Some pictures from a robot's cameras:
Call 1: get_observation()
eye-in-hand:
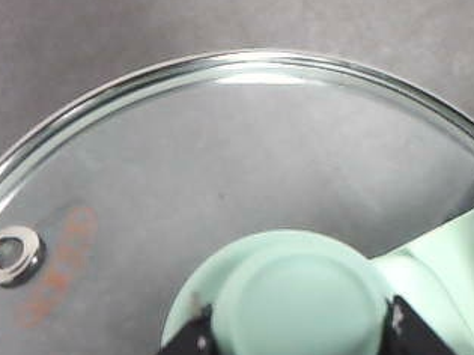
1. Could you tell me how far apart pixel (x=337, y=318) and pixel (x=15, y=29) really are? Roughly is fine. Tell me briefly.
They're about 41 centimeters apart.
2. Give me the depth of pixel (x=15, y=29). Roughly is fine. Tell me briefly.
Pixel (x=15, y=29) sits about 46 centimeters away.
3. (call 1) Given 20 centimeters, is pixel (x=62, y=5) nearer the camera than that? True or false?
False.
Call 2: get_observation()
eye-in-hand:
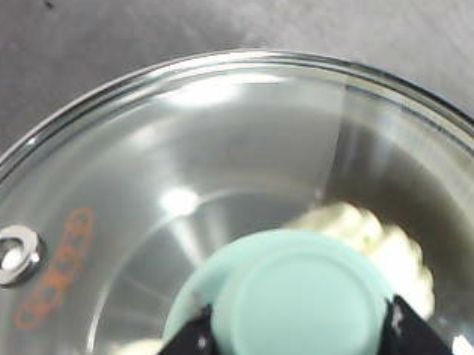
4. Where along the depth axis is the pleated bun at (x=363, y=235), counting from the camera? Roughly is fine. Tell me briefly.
It's roughly 18 centimeters from the lens.
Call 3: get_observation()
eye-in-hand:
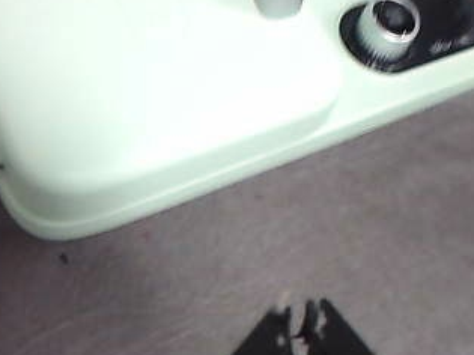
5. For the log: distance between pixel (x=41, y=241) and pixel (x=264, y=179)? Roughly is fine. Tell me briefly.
Somewhere around 13 centimeters.
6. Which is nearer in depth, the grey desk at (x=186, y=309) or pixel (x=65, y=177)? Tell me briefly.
That's pixel (x=65, y=177).
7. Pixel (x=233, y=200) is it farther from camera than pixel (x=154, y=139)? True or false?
True.
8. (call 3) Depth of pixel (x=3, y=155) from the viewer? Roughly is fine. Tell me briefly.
30 centimeters from the camera.
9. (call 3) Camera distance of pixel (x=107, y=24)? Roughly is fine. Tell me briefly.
Somewhere near 32 centimeters.
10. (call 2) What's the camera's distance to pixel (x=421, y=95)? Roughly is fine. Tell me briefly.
I'd estimate 17 centimeters.
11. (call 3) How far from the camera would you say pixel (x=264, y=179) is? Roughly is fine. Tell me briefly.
About 40 centimeters.
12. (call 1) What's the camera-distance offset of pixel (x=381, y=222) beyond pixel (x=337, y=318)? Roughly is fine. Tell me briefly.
That's about 27 centimeters.
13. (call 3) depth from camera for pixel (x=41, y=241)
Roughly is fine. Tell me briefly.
Roughly 36 centimeters from the viewpoint.
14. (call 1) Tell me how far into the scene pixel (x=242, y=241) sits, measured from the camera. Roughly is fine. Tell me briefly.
12 centimeters or so.
